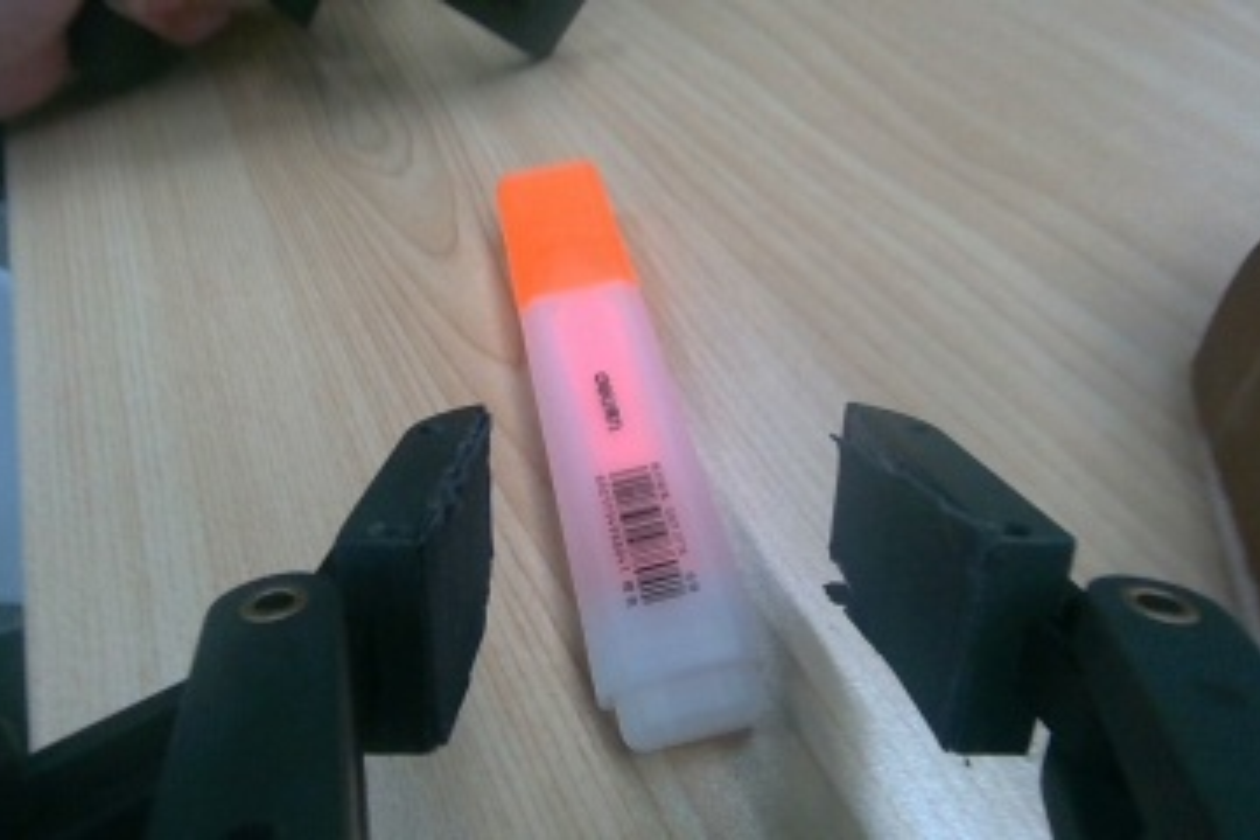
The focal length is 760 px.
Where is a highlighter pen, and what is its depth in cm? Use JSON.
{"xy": [659, 600], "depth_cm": 11.1}
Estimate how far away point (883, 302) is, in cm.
16.0
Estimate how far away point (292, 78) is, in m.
0.235
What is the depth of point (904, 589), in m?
0.082
